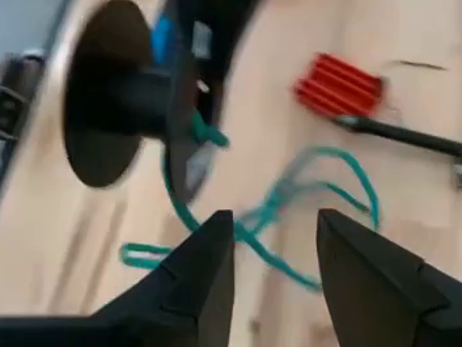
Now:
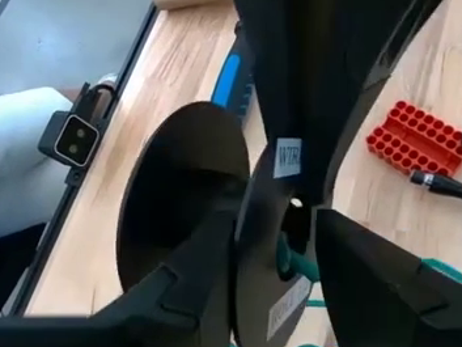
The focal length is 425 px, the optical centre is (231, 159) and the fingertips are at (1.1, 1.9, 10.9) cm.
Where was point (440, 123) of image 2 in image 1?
[357, 71]
